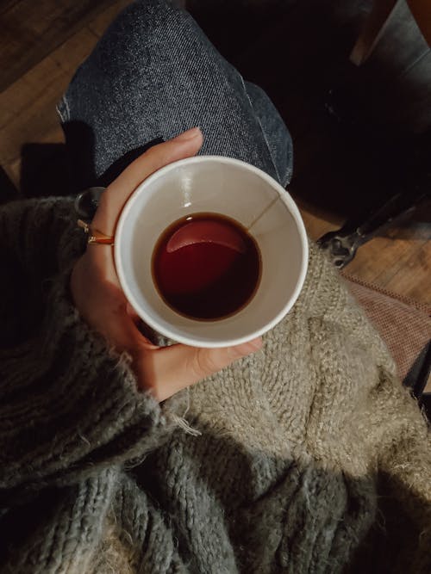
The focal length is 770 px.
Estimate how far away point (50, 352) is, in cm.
37.8
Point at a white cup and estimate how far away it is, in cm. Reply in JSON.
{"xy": [227, 200], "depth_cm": 37.9}
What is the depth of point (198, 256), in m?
0.392
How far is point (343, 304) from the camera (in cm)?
47.0
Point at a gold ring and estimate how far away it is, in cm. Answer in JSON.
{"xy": [95, 235], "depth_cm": 35.8}
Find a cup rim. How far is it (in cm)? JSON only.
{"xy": [196, 340], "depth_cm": 33.2}
